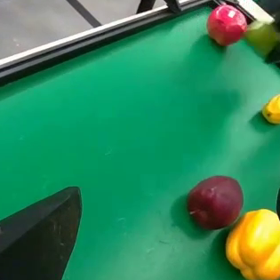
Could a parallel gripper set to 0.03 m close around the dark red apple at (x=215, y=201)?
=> No.
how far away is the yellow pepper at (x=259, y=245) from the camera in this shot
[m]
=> Approx. 0.327 m.
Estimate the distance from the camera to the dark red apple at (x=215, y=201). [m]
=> Approx. 0.346 m.
